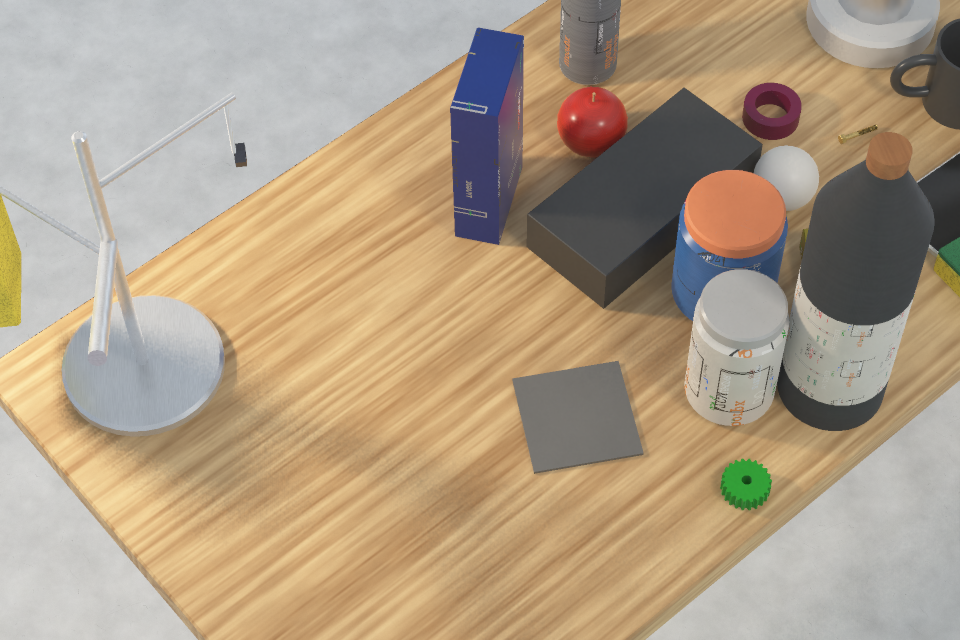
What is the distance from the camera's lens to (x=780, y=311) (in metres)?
1.525

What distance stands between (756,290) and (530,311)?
22.6 centimetres

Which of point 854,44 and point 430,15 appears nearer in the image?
point 854,44

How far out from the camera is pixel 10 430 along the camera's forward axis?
249.1cm

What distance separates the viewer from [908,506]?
2.416m

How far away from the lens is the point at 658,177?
169.7 cm

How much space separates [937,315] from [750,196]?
208mm

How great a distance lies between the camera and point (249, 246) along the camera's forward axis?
172.3 cm

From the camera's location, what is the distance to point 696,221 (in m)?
1.585

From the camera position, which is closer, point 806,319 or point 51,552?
point 806,319

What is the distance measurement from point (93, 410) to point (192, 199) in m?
1.103

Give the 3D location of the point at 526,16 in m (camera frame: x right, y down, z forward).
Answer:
(0.044, -0.286, 1.868)

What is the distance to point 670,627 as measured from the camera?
233.1cm

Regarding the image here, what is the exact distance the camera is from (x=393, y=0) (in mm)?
2888

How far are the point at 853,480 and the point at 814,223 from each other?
41.46 inches

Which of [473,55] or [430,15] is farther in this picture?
[430,15]

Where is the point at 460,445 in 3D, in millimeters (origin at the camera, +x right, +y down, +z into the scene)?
(-16, 102, 1610)
